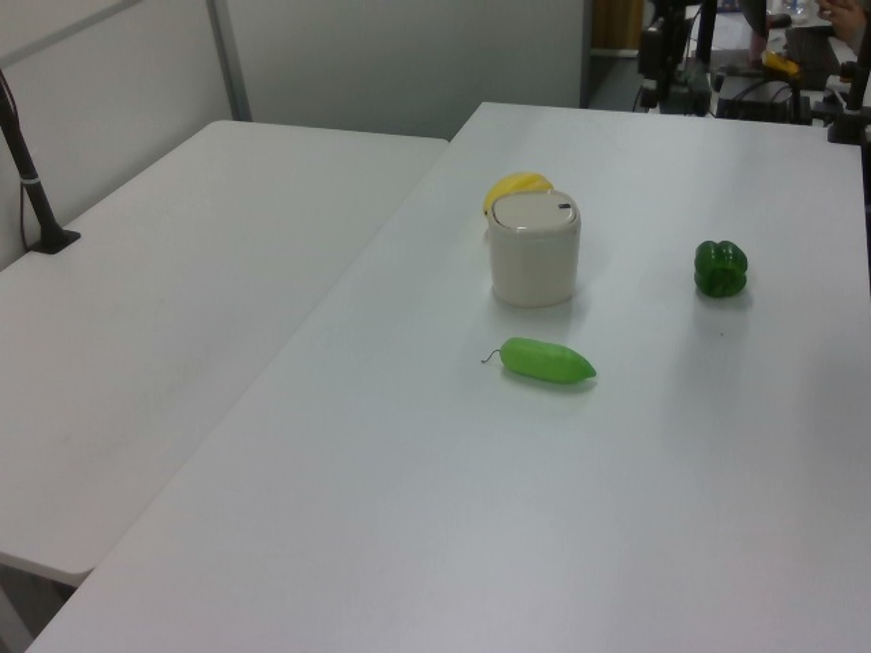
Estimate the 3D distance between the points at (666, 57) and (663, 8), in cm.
5.9
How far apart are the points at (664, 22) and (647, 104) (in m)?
0.102
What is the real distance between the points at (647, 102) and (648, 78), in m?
0.031
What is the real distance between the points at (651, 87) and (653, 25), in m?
0.078
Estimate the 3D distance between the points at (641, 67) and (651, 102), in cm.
5.2
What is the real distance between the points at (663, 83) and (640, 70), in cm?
8.1
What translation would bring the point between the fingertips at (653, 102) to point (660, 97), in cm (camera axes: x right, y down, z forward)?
1.3, -1.1, 1.4
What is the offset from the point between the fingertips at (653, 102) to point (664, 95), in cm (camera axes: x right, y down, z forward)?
1.7, -1.2, 1.0
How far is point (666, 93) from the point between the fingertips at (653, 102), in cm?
2.5
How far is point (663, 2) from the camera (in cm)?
99.9
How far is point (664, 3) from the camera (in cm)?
99.9
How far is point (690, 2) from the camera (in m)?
0.996
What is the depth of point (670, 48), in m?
1.028
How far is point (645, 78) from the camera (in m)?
1.048
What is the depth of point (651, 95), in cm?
105.5
